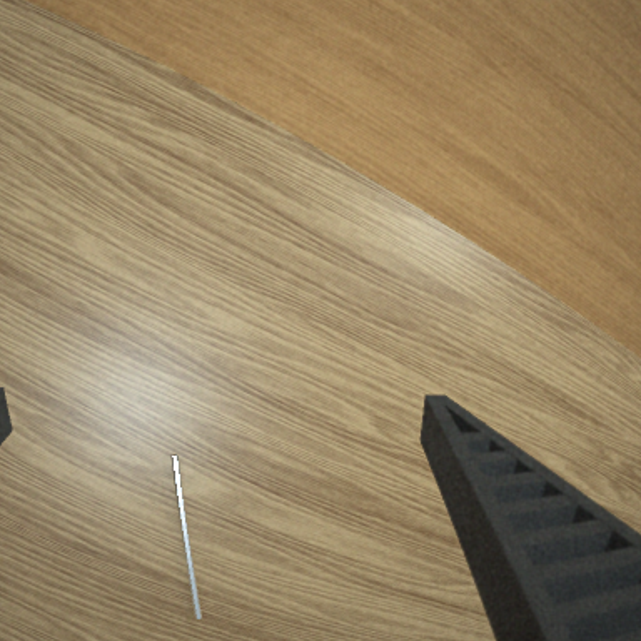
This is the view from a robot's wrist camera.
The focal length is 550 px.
To bring the fingertips to the driver bit, the gripper must move 2.6cm to the left, 10.7cm down and 7.9cm forward.
Relative to the camera, the surface at (414,633) sits at a depth of 25.3cm.
Measured along the approach axis, the fingertips are short of the surface at (161,374) by 10.9cm.
For alignment with the surface at (161,374), the direction of travel is left.
From the hand's current position, the surface at (414,633) is to the right.
